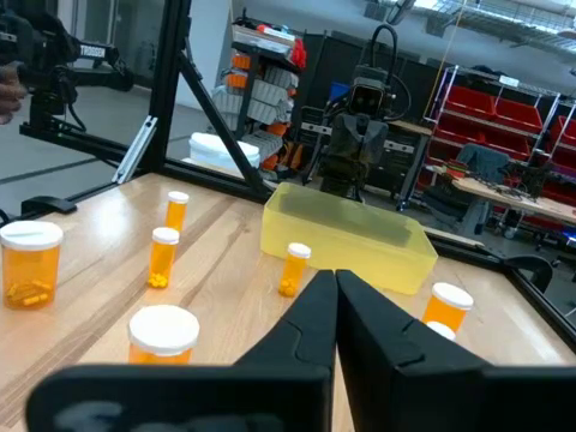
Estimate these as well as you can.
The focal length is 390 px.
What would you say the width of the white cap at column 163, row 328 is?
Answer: ~4.4 cm
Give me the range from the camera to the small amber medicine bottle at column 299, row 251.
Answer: ~44.6 cm
